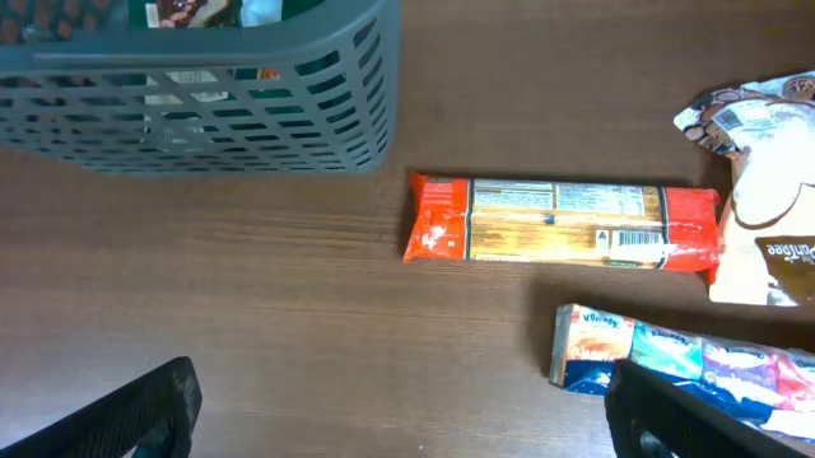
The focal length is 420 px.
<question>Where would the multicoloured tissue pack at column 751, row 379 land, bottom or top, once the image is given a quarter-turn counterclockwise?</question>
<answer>top</answer>
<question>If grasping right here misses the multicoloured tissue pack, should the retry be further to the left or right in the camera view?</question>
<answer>right</answer>
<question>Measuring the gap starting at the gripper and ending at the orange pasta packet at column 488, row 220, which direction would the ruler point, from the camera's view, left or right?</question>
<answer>right</answer>
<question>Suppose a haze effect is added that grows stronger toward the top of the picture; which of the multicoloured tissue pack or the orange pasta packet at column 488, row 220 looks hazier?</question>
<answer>the orange pasta packet</answer>
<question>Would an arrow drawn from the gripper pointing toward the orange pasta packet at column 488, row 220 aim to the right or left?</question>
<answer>right</answer>
